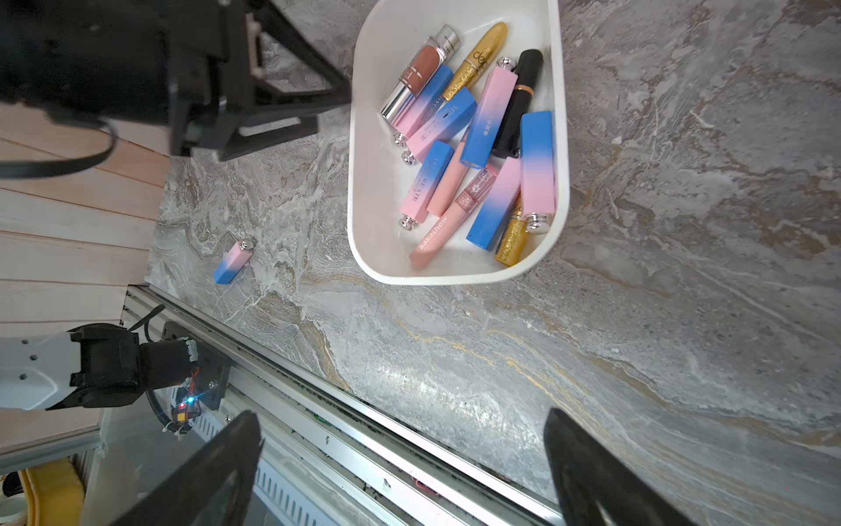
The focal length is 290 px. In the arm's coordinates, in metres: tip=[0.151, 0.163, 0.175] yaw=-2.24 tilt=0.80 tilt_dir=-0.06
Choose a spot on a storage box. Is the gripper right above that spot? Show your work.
Storage box: pixel (364, 205)
Where the gripper would land: (513, 360)
Offset right in the picture: about -0.113 m
Offset up in the picture: about 0.124 m
Picture right, in the arm's axes = (cos(yaw), sin(yaw)) = (cos(-2.24), sin(-2.24)) = (-0.620, -0.784)
Picture up, in the arm's axes = (-sin(yaw), cos(yaw)) = (0.784, -0.620)
Move = offset right * picture right + offset up * picture up = -0.113 * (-0.620, -0.784) + 0.124 * (0.784, -0.620) = (0.167, 0.012) m
Target = tip + move = (0.151, 0.163) + (0.167, 0.012) = (0.318, 0.175) m
Length of the move = sqrt(0.167^2 + 0.012^2) = 0.167 m
Lined up (within 0.02 m)? 0.167 >= 0.02, so no
